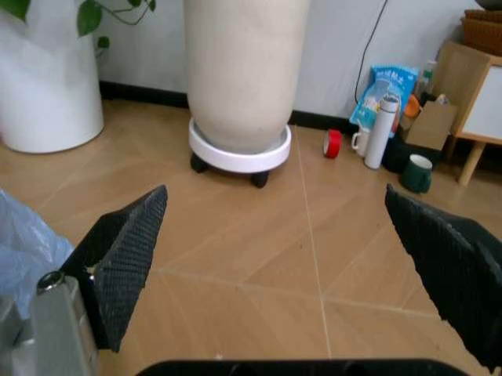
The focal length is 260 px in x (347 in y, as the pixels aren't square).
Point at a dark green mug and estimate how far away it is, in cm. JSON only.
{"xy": [416, 172], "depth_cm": 96.7}
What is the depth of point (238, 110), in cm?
77.1
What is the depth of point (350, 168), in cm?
108.9
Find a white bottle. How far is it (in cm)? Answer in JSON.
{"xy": [380, 131], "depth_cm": 103.4}
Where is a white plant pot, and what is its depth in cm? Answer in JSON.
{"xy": [243, 70], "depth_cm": 72.2}
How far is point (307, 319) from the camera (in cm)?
59.4
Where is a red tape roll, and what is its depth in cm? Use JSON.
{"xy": [332, 143], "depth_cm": 107.4}
